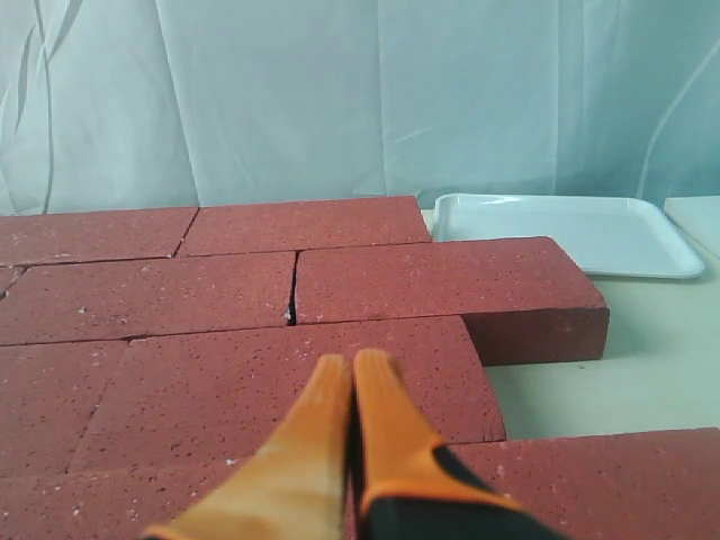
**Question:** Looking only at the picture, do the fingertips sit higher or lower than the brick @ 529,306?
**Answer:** lower

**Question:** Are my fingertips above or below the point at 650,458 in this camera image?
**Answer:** above

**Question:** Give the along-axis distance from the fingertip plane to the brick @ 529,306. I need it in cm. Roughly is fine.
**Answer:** 27

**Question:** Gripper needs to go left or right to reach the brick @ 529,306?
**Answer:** right

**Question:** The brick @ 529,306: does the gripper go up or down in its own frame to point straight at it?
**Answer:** down

